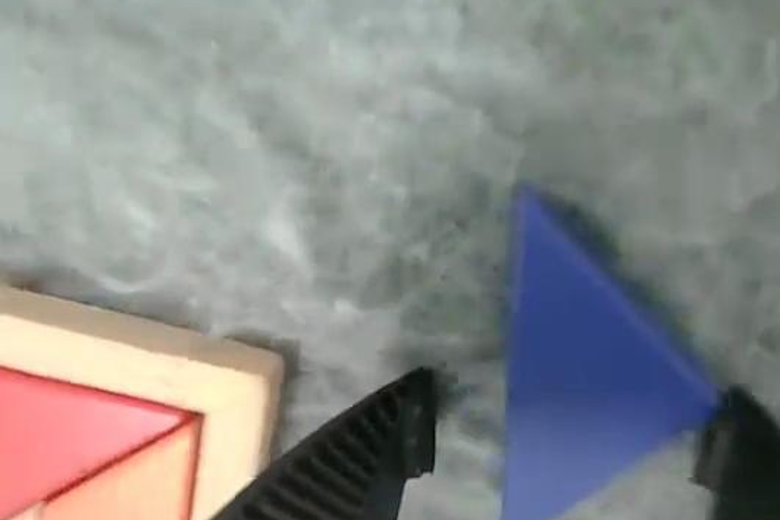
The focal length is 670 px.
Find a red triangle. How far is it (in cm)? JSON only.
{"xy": [63, 429], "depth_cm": 11.6}
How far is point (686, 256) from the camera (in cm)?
11.0
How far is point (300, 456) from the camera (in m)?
0.10
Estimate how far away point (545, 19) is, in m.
0.10
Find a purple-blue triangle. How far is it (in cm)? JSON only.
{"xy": [602, 391], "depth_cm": 11.2}
